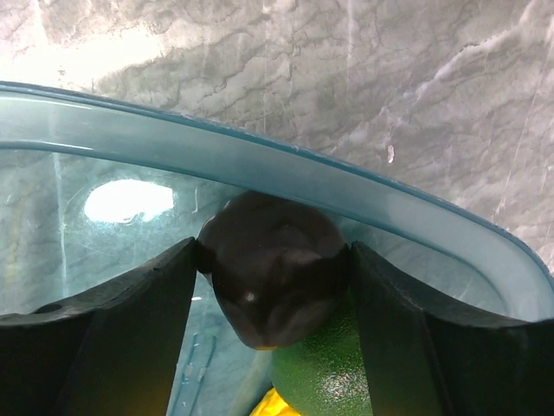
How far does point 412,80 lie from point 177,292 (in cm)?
13.5

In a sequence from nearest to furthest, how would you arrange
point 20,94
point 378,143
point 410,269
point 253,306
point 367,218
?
point 20,94 < point 367,218 < point 253,306 < point 378,143 < point 410,269

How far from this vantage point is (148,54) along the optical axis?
138 mm

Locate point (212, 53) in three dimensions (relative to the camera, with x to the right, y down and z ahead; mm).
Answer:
(-30, -63, 140)

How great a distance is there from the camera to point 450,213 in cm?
9.4

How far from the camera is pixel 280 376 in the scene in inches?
6.57

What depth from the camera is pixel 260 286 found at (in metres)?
0.121

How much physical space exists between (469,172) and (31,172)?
0.214m

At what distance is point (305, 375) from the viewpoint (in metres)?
0.155

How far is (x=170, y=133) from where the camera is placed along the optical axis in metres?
0.076

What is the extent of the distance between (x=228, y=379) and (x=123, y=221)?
12.6 centimetres

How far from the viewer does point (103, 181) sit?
15.8 cm

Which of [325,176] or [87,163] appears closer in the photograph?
[325,176]

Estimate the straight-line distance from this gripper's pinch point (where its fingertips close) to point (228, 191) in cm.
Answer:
3.8

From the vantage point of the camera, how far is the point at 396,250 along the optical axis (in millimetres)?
193

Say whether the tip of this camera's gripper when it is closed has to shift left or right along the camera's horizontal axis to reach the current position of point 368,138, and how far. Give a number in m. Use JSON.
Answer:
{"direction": "right", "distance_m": 0.046}

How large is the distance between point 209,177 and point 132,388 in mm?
57

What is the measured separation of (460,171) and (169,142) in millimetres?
155

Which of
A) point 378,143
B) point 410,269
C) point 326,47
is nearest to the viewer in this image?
point 326,47

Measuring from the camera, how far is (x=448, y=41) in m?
0.149

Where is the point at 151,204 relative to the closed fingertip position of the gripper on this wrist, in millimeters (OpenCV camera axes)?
(-59, -19, 16)

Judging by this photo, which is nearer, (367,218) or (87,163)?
(367,218)

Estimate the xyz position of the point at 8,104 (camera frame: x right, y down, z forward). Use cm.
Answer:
(-5.8, -2.1, 7.0)

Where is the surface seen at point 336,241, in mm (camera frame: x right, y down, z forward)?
(21, 14, 133)

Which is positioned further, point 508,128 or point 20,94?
point 508,128

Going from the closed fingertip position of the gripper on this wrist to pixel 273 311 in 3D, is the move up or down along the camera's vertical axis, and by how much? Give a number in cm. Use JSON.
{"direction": "down", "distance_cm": 2.0}

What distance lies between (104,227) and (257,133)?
0.089 meters
